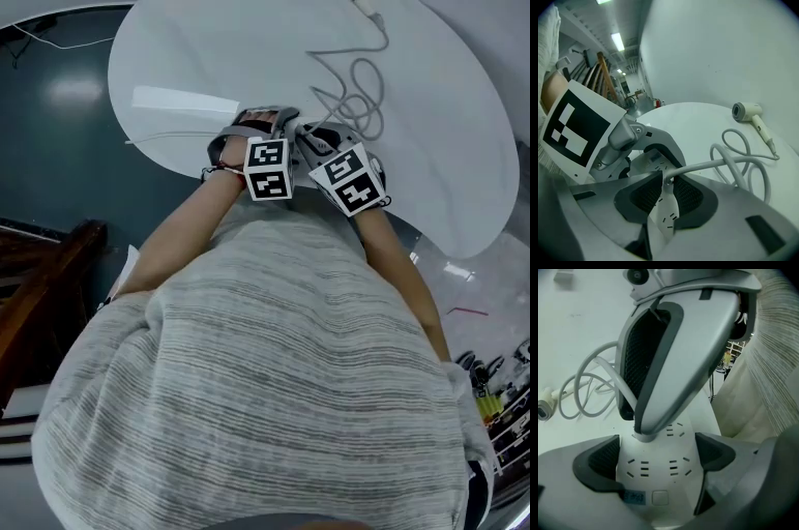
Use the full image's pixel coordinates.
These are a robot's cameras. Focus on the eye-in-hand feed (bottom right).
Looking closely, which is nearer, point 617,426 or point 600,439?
point 600,439

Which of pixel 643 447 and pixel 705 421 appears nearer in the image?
pixel 643 447

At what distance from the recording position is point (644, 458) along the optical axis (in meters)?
0.068

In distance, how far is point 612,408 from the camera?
13.9cm

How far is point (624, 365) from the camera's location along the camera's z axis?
0.068m

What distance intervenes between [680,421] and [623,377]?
0.300ft

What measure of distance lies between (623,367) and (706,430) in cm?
15.2

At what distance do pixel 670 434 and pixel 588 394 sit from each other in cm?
25.7

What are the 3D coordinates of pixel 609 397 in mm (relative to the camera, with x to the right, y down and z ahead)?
(-148, -4, 162)

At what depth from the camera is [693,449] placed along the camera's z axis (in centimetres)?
6.9

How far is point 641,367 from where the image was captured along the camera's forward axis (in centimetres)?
8.4

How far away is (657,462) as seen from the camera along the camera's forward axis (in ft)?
0.222

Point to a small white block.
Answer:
[564, 277]

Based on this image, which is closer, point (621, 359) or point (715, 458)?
point (715, 458)

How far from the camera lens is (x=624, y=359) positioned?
6.8 centimetres

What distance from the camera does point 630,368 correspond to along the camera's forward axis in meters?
0.073

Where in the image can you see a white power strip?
[660,473]

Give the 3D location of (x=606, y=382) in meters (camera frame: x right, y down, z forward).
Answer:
(-0.111, -0.032, 0.113)

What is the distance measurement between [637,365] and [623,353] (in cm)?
2.1
